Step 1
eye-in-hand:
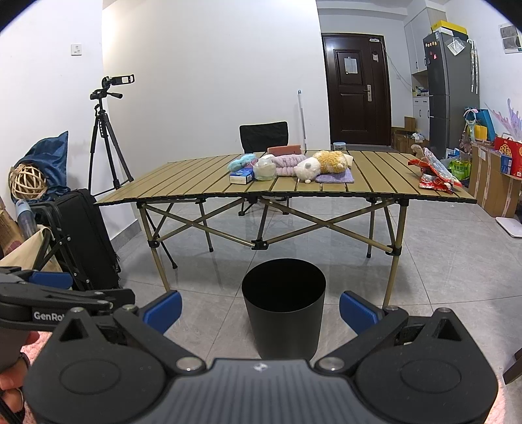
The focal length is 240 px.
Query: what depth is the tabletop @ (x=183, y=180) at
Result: Approximately 2.6 feet
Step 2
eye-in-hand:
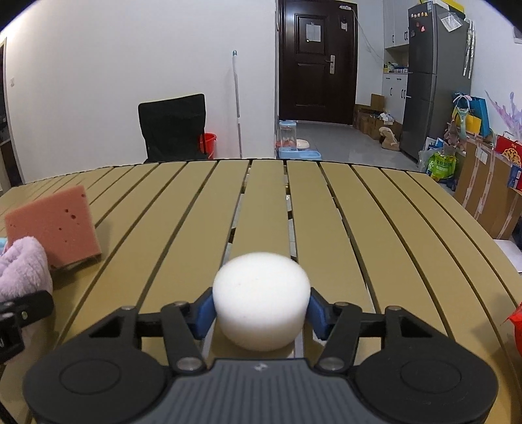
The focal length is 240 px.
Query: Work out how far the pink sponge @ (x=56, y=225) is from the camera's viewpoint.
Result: Approximately 0.5 feet
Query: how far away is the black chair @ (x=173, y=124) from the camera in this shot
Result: Approximately 3.4 feet
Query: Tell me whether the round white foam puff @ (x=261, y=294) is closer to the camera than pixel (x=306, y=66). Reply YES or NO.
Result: YES
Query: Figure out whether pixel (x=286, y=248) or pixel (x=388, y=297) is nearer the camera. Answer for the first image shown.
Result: Pixel (x=388, y=297)
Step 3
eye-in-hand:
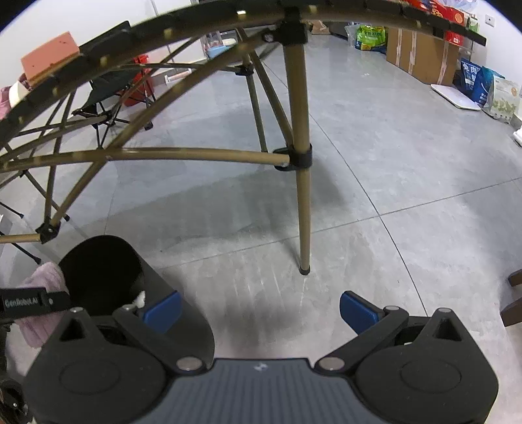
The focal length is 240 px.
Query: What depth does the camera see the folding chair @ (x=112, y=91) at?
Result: Approximately 2.7 feet
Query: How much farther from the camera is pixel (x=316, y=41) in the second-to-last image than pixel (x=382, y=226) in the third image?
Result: 7.0 feet
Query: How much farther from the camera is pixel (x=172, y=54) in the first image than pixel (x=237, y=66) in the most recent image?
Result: 4.4 feet
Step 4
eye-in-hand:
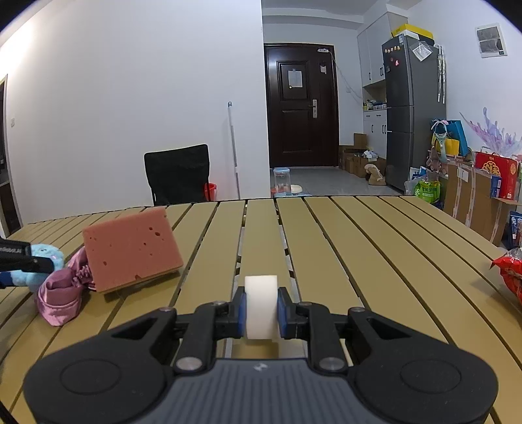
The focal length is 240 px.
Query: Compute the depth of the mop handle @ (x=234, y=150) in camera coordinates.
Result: Approximately 5.2 feet
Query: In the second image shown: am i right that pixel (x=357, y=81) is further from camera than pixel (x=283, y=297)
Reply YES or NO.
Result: YES
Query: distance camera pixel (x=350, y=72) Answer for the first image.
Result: Approximately 11.0 feet
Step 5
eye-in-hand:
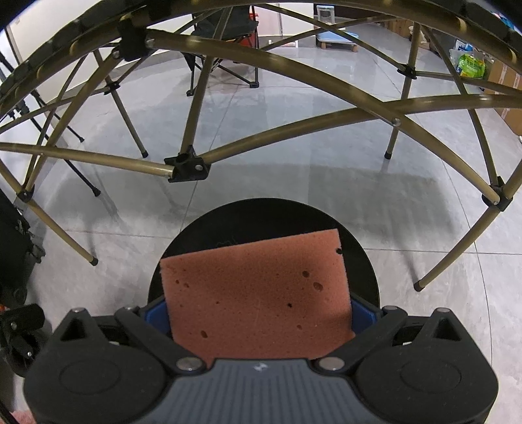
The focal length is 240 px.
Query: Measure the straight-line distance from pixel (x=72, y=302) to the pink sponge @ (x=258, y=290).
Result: Approximately 2.2 feet
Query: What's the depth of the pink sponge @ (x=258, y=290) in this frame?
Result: Approximately 0.4 feet
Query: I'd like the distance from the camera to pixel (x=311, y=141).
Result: Approximately 2.4 feet
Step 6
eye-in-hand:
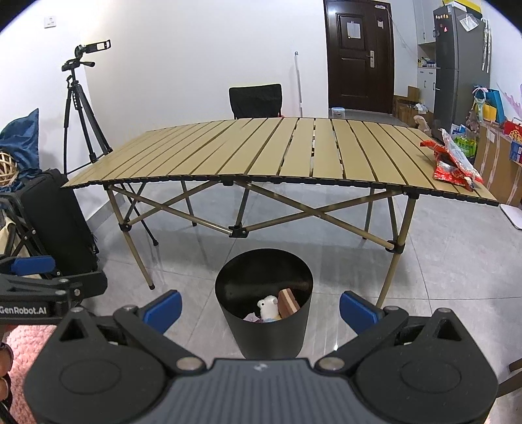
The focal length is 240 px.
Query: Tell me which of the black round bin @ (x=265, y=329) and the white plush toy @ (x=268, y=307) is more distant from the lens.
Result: The white plush toy
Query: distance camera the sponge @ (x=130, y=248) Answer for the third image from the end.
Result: Approximately 0.7 feet
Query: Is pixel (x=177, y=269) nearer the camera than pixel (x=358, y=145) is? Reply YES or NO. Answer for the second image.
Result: YES
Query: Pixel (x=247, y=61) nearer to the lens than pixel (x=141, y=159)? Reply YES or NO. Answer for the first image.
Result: YES
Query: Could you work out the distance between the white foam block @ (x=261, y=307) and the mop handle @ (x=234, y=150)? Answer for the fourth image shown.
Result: Approximately 5.2 feet
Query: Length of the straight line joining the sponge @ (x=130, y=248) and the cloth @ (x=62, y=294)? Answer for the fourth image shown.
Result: Approximately 0.3 feet
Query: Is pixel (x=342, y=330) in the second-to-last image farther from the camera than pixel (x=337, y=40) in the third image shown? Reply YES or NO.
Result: NO
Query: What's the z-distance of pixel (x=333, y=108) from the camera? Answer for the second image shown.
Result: Approximately 10.8 feet
